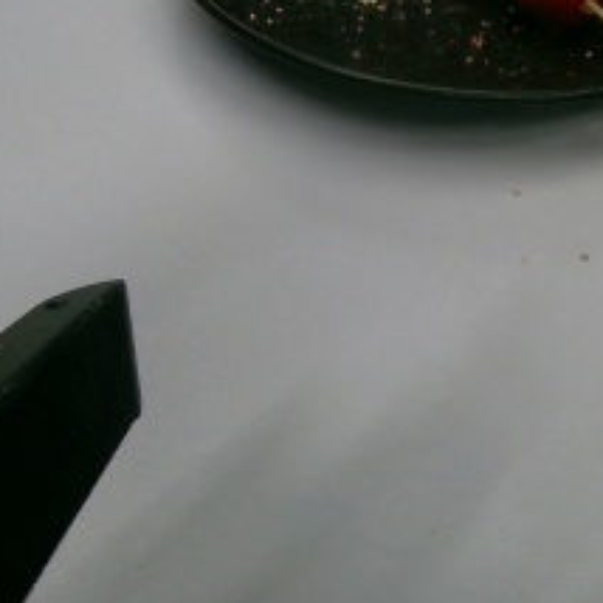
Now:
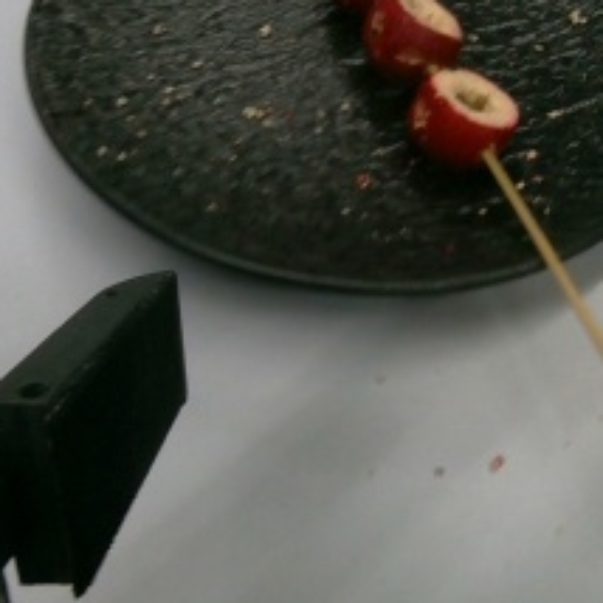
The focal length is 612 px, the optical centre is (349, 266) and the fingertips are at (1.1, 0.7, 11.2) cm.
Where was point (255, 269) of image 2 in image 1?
[409, 87]
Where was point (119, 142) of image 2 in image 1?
[263, 13]
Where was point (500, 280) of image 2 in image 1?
out of view
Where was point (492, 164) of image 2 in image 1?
[598, 10]
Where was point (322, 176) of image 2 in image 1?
[440, 40]
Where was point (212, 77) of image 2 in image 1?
out of view
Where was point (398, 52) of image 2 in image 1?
out of view
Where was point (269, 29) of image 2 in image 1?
out of view
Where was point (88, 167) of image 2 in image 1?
[243, 23]
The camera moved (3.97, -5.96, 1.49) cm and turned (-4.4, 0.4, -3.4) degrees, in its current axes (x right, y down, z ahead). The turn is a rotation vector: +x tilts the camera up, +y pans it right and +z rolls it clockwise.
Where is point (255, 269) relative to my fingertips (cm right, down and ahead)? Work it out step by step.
In image 1: (409, 87)
Lens distortion: small
Corrected for the turn = (409, 87) rotated by (4.4, -0.4, 3.4) degrees = (418, 39)
Parallax in y = 39 - 269 = -230 px
Pixels from centre = 39 - 266 = -227 px
Depth = (focal length * move down - pixels from centre * move ahead) / parallax = (612 * (-5.96) - (-227) * 1.49) / (-230) = (-3647.52 - (-338.23)) / (-230) = -3309.29 / (-230) = 14.4 cm
Right of the camera = (x - centre x) * depth / focal length = (255 - 349) * 14.4 / 612 = -2.2 cm
Down from the camera = (y - centre y) * depth / focal length = (269 - 266) * 14.4 / 612 = 0.1 cm
From the fingertips = (right, down, depth) - fingertips = (-2.2, 0.1, 14.4) - (1.1, 0.7, 11.2) = (-3.3, -0.6, 3.2) cm
Would closing now pinch that exact spot? no
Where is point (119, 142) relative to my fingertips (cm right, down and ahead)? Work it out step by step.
In image 1: (263, 13)
Lens distortion: small
Corrected for the turn = (263, 13) rotated by (4.4, -0.4, 3.4) degrees = (273, -49)
Parallax in y = -49 - 142 = -191 px
Pixels from centre = -49 - 266 = -315 px
Depth = (focal length * move down - pixels from centre * move ahead) / parallax = (612 * (-5.96) - (-315) * 1.49) / (-191) = (-3647.52 - (-469.35)) / (-191) = -3178.17 / (-191) = 16.6 cm
Right of the camera = (x - centre x) * depth / focal length = (119 - 349) * 16.6 / 612 = -6.2 cm
Down from the camera = (y - centre y) * depth / focal length = (142 - 266) * 16.6 / 612 = -3.4 cm
From the fingertips = (right, down, depth) - fingertips = (-6.2, -3.4, 16.6) - (1.1, 0.7, 11.2) = (-7.3, -4.1, 5.4) cm
Would closing now pinch that exact spot? no
